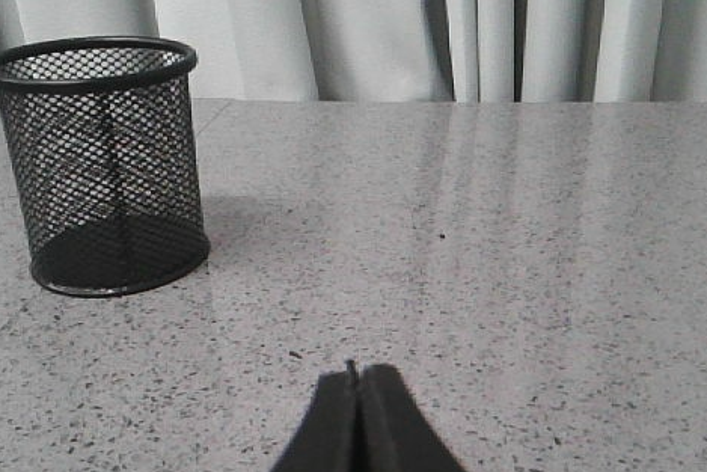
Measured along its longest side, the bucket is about 12.6 centimeters.
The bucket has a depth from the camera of 30.1 centimeters.
